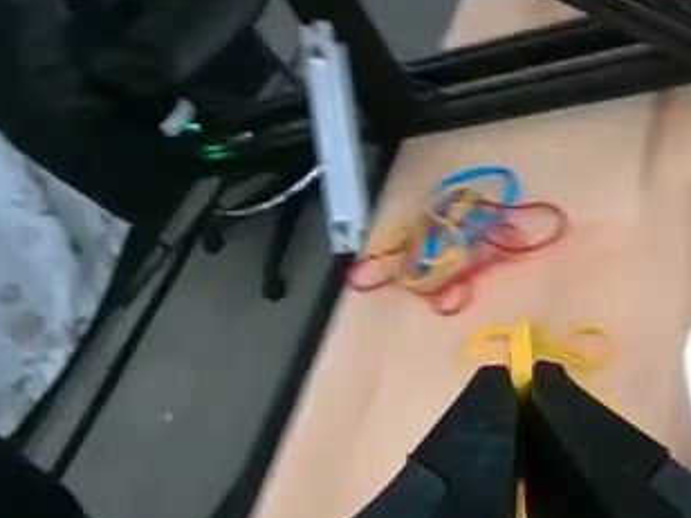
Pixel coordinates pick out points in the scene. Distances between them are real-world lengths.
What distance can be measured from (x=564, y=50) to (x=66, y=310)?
192.0 cm

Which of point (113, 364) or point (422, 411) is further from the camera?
point (113, 364)

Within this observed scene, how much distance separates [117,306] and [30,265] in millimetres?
285

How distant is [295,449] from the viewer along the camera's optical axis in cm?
41.1

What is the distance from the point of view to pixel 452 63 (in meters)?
0.55

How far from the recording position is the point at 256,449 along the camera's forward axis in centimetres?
42.6

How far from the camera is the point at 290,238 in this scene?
2.13m

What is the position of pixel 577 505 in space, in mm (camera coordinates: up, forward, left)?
(-25, 70, -23)

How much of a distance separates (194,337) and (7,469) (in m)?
1.27

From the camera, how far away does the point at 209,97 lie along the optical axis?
68.6 centimetres

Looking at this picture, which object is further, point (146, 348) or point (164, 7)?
point (146, 348)

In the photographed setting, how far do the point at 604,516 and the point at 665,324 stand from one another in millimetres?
298

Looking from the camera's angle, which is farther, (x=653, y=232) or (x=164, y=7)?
(x=164, y=7)

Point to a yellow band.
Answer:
(537, 344)

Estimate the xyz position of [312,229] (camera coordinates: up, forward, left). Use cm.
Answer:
(8.2, 209.7, 8.2)

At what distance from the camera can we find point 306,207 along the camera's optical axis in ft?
7.16

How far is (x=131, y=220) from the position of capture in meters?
2.30

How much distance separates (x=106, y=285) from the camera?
7.348 ft
